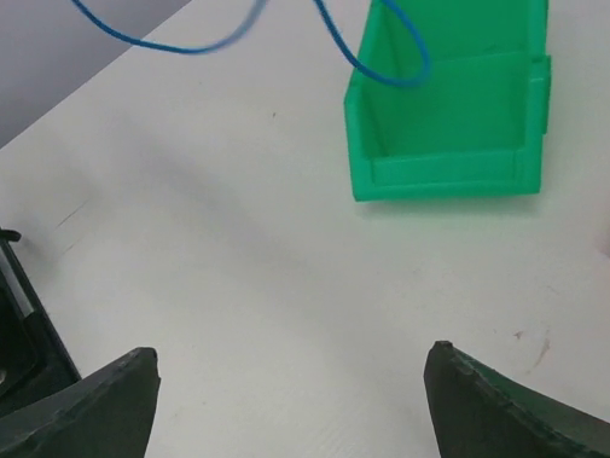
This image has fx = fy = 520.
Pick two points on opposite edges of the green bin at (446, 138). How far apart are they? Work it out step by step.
Real size ~ 12.2 cm
Edge pixels: (346, 100), (549, 100)
Apparent size = 549 - 346 = 203 px
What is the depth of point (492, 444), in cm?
10.1
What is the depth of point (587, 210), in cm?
33.2
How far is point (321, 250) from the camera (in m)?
0.39
